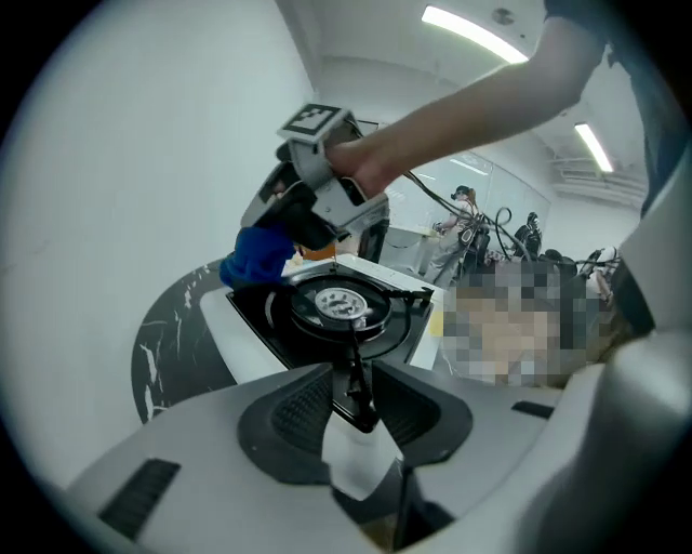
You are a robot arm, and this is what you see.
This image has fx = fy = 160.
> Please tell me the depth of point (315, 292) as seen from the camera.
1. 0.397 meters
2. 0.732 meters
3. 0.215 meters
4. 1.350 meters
3. 0.215 meters
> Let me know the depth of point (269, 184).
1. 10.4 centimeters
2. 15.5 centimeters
2. 15.5 centimeters
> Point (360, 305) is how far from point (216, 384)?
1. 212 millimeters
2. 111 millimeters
1. 212 millimeters
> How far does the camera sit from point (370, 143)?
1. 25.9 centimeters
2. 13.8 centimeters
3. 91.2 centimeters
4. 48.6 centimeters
2. 13.8 centimeters
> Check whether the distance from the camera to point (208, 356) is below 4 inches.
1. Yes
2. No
2. No
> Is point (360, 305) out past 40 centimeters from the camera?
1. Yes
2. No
2. No
